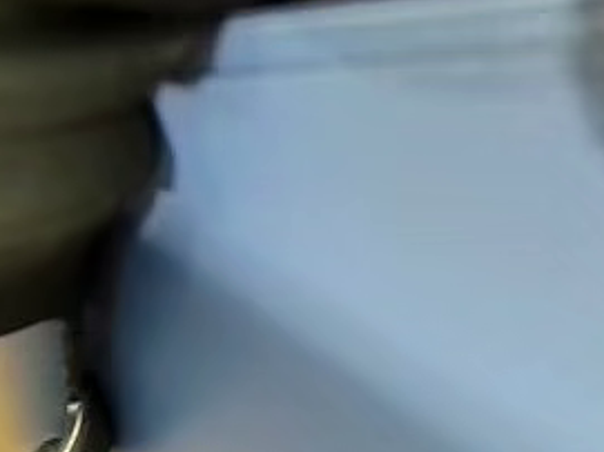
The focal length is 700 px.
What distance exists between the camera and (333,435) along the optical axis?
0.081m

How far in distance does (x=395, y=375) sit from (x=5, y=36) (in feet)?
0.162

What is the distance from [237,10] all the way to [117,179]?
0.027m

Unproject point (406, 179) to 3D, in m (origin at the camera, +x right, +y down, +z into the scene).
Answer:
(0.010, -0.004, 0.065)

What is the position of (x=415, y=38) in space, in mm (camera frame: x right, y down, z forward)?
(10, -16, 62)

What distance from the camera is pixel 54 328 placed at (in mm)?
97

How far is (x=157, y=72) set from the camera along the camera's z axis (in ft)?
0.261

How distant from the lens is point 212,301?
8.9 centimetres

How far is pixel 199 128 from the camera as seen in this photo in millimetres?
81

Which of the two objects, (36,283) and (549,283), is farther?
(36,283)

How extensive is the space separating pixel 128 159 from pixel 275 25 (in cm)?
2.6

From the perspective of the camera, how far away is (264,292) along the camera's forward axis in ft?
0.270

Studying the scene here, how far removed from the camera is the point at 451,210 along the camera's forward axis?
63 mm

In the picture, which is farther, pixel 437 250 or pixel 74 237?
pixel 74 237

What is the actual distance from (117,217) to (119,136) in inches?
0.52

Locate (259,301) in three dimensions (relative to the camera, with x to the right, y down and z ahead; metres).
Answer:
(-0.005, 0.009, 0.083)

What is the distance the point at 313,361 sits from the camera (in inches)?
3.14

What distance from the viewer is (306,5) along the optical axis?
0.067 meters

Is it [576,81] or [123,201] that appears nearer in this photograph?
[576,81]
